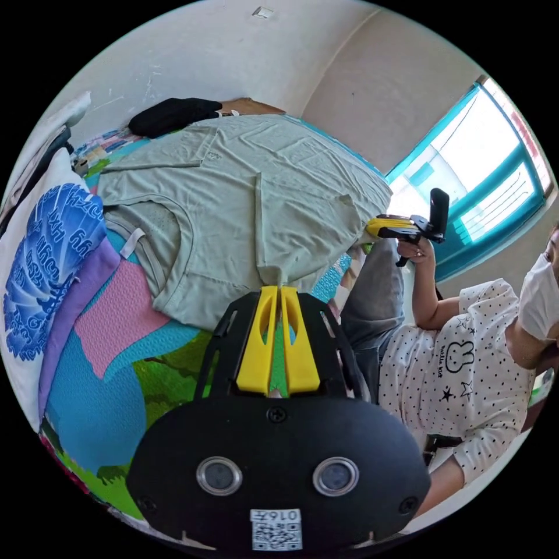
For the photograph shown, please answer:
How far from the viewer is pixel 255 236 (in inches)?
15.35

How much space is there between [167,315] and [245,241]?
235 millimetres

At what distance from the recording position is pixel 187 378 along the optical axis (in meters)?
0.238

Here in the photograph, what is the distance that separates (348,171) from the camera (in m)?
0.739

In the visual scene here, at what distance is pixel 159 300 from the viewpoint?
0.252 meters

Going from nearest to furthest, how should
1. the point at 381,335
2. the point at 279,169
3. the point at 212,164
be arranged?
the point at 212,164
the point at 279,169
the point at 381,335

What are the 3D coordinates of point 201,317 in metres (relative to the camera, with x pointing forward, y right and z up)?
(0.283, -0.149, -0.060)

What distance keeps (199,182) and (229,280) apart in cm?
33.6

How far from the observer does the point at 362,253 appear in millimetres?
505

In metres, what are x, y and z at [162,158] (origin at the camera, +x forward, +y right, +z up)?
(0.392, -0.427, 0.455)

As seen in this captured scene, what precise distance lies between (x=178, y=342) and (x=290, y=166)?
706mm

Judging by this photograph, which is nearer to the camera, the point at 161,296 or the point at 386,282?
the point at 161,296

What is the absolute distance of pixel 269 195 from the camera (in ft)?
1.493

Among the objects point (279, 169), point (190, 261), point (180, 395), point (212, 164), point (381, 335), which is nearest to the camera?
point (180, 395)

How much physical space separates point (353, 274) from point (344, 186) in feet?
1.532

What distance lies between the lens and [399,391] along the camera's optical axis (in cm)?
49.3

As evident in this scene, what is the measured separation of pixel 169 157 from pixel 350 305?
3.607 ft

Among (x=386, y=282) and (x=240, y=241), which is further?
(x=386, y=282)

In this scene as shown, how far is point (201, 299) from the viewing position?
0.966 feet

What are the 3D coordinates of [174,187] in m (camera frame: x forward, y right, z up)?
(0.368, -0.307, 0.283)

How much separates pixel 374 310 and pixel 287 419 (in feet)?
3.064

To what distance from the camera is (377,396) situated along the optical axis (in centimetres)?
54.8

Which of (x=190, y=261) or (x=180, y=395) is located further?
(x=190, y=261)
